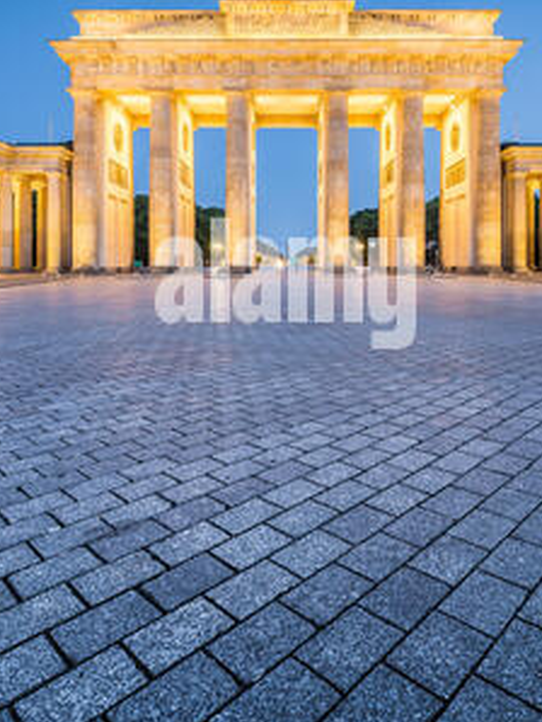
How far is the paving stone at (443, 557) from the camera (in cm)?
225.2
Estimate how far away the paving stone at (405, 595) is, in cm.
198.8
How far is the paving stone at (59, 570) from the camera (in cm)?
215.0
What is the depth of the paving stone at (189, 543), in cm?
237.7
